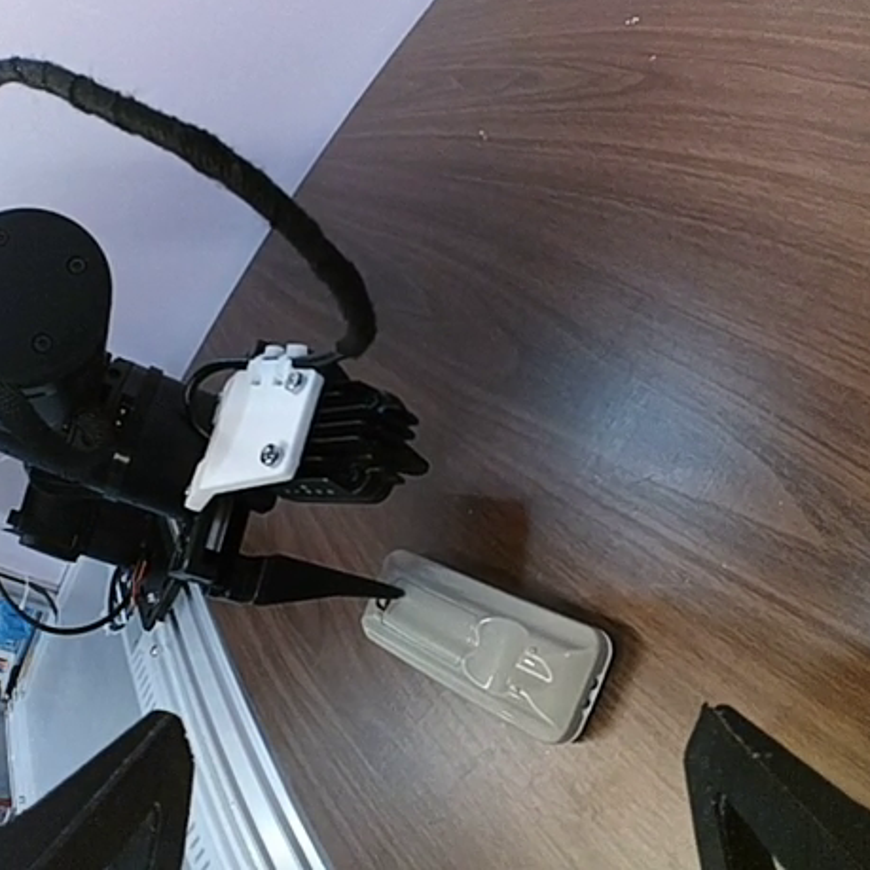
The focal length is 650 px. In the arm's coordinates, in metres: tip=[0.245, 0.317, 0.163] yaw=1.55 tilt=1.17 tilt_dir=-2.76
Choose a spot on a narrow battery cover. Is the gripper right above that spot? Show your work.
Narrow battery cover: pixel (520, 660)
Where the gripper would land: (737, 748)
Offset right in the picture: about -0.073 m
Offset up in the picture: about 0.046 m
Picture right, in the arm's axes = (cos(yaw), sin(yaw)) = (cos(1.55), sin(1.55)) = (0.021, 1.000)
Picture up, in the arm's axes = (-sin(yaw), cos(yaw)) = (-1.000, 0.021)
Move = offset right * picture right + offset up * picture up = -0.073 * (0.021, 1.000) + 0.046 * (-1.000, 0.021) = (-0.048, -0.072) m
Goal = tip + move = (0.245, 0.317) + (-0.048, -0.072) = (0.197, 0.245) m
Distance to move = sqrt((-0.048)^2 + (-0.072)^2) = 0.087 m
Lined up (within 0.02 m)? 0.087 >= 0.02, so no
